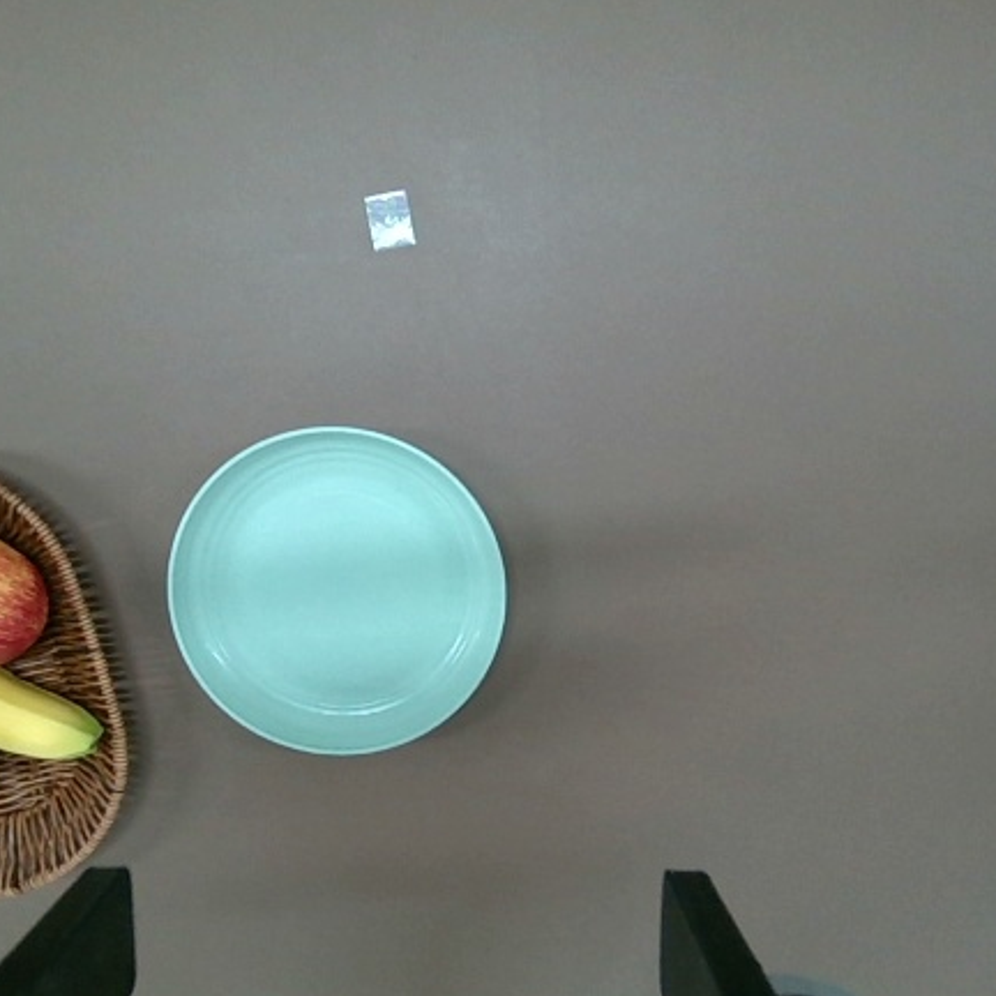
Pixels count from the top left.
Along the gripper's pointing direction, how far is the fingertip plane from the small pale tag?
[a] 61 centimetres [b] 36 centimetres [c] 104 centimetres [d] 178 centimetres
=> [b]
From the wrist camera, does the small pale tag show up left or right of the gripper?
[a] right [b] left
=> [b]
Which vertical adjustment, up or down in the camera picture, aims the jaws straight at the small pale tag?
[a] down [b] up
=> [b]
